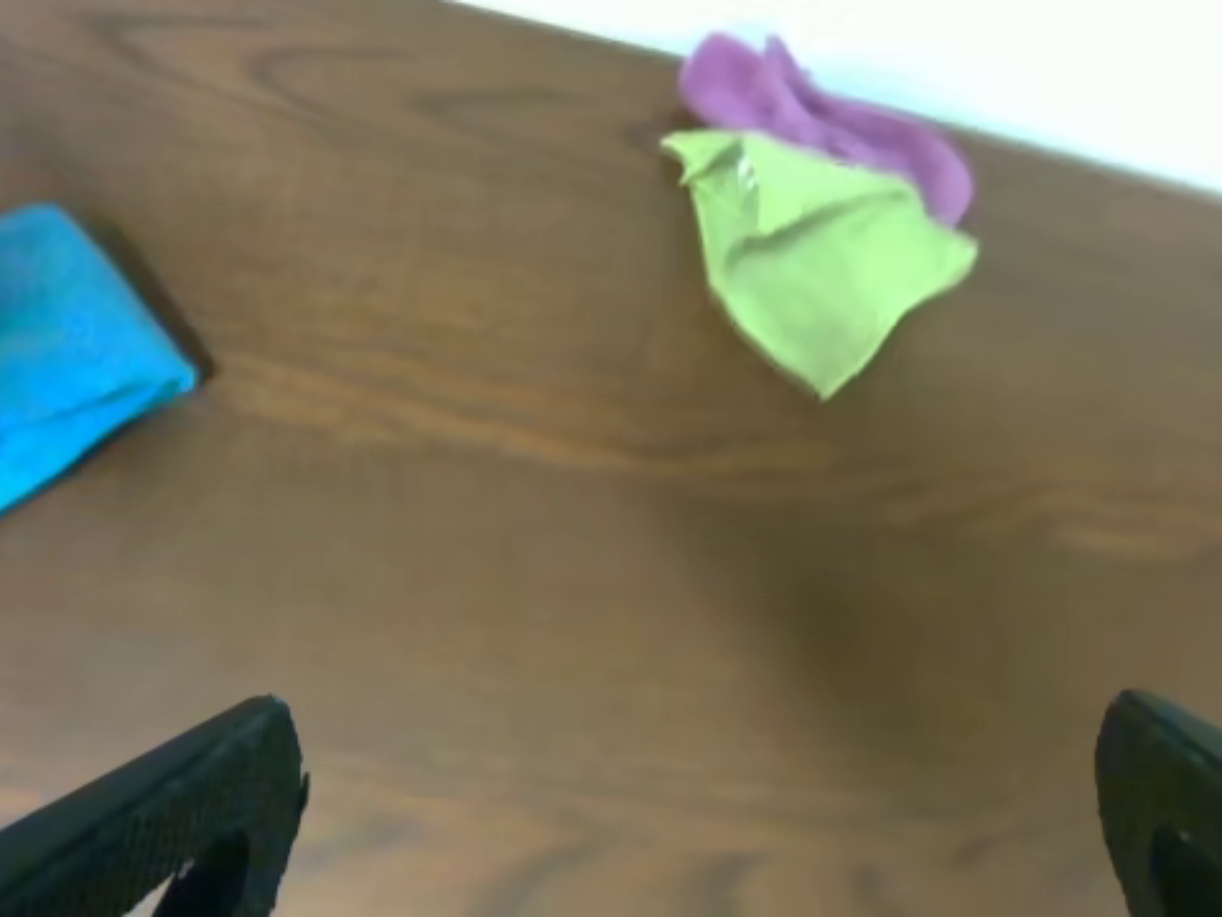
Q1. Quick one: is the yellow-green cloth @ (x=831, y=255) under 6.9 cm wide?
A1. nope

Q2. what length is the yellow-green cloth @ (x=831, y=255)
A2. Somewhere around 18.6 cm.

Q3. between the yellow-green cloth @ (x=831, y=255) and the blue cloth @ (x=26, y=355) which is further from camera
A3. The yellow-green cloth, it's more distant.

